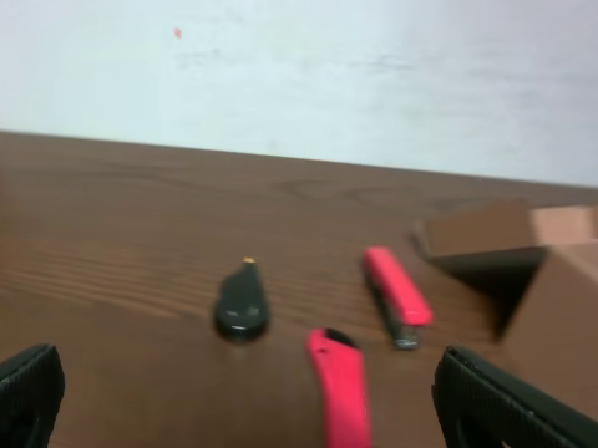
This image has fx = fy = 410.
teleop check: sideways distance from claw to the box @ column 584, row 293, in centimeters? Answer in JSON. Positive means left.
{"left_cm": -20.0}
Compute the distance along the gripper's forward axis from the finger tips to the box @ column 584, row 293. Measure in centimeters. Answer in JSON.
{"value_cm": 12.3}
